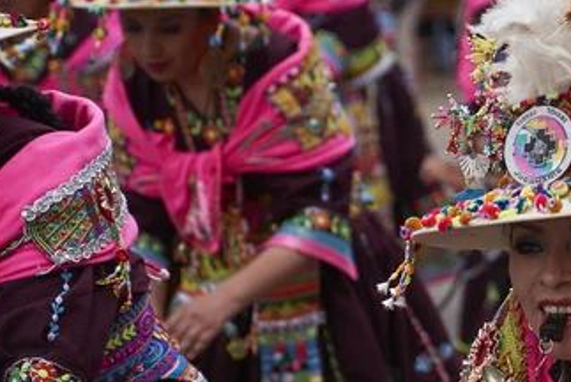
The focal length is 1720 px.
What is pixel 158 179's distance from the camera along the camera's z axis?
476cm

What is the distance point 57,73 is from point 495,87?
313cm

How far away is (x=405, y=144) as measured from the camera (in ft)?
26.5

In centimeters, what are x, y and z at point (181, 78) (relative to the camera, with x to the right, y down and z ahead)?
(-29, -31, 478)

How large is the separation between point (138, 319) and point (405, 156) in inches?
191

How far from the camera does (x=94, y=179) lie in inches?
123

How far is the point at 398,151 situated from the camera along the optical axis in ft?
26.4

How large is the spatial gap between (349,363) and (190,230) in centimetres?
60

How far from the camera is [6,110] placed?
3377mm

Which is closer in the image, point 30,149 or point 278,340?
point 30,149

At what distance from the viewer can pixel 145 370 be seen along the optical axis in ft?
10.9

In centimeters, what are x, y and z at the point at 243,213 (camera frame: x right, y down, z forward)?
(-12, 6, 481)

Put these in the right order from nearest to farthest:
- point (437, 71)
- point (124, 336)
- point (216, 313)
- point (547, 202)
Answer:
point (547, 202)
point (124, 336)
point (216, 313)
point (437, 71)

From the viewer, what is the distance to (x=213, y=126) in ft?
15.6

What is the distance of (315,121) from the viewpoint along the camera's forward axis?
4673mm

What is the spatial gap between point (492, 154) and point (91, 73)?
301 centimetres

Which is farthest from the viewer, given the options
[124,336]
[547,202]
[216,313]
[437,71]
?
[437,71]

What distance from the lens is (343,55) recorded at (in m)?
7.71

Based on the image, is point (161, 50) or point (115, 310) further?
point (161, 50)

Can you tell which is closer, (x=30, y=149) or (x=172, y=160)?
(x=30, y=149)

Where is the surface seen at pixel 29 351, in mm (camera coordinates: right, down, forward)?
(-438, 274, 2959)

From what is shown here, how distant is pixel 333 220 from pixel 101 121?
1.52 metres

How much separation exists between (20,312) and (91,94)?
8.98 ft
